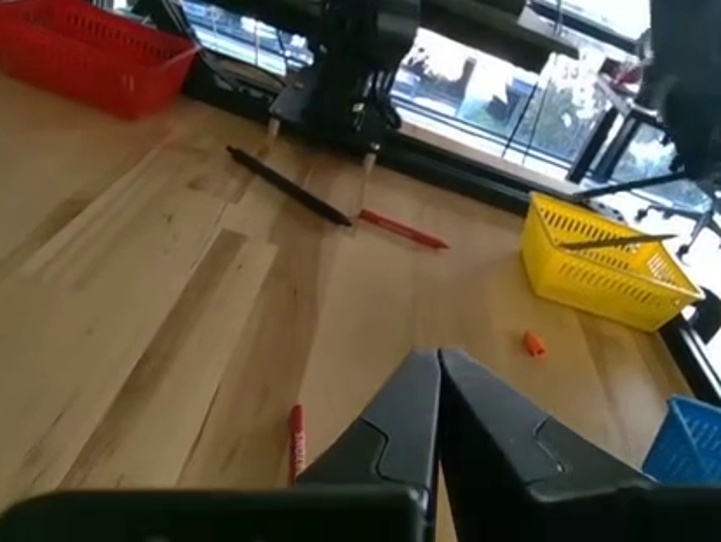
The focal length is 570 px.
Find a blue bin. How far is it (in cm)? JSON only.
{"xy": [681, 457], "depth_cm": 32.5}
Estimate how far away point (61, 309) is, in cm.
30.7
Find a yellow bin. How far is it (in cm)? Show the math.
Position in the image: (627, 283)
Edges: (523, 239), (700, 298)
Size in pixels = √((700 − 523)² + (298 − 239)²) = 187 px
Actual size ≈ 16.0 cm
Depth = focal length × actual size ÷ size in pixels = 570 × 16.0 ÷ 187 = 48.8 cm
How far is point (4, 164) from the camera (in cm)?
39.2
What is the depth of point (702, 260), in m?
3.303
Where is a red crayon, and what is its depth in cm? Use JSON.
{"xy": [298, 412], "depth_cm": 30.3}
